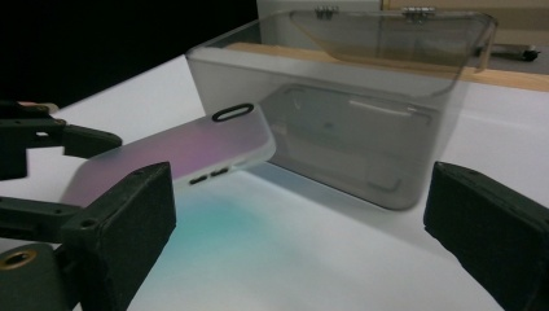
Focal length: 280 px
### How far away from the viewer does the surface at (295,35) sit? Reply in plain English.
It's 366 mm away.

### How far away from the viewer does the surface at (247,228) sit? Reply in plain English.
It's 221 mm away.

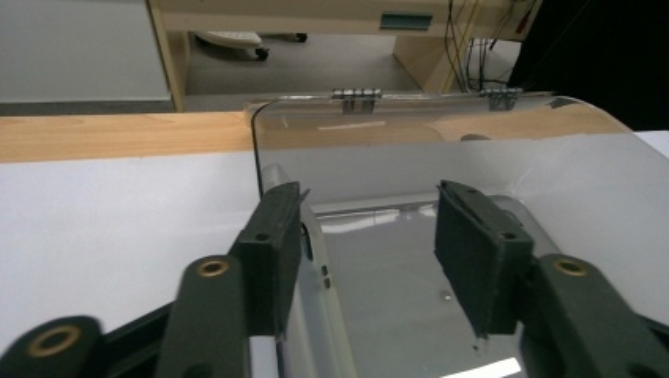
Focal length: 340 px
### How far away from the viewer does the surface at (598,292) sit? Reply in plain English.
It's 60 mm away.

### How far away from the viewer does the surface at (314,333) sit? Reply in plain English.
It's 196 mm away.

